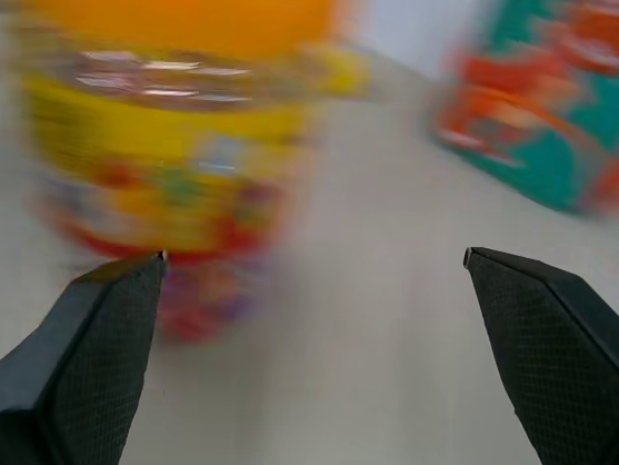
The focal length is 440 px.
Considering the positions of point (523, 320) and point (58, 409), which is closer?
point (58, 409)

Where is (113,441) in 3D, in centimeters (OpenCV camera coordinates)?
(-3.2, 3.4, 7.1)

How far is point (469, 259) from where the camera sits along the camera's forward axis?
10.6cm

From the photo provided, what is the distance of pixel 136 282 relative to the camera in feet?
0.271

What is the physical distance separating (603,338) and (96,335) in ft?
0.244

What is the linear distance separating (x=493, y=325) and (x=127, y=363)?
73 mm

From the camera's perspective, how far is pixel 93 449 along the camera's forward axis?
6.4 cm

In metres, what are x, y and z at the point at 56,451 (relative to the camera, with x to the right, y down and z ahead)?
(-0.033, 0.029, 0.056)

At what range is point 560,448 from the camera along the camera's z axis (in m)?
0.069

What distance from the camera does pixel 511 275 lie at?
0.278 feet

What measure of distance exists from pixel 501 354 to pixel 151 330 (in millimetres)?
72

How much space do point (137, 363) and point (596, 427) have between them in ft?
0.250

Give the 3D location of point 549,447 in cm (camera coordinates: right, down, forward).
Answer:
(3.9, 3.5, 7.2)

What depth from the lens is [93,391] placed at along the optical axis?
6.4cm

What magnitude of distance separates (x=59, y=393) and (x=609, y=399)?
0.074 metres

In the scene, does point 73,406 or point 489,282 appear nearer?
point 73,406

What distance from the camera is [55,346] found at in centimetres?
5.9

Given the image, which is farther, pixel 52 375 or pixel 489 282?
pixel 489 282

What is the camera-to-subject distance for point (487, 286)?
95mm

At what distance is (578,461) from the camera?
0.065 m
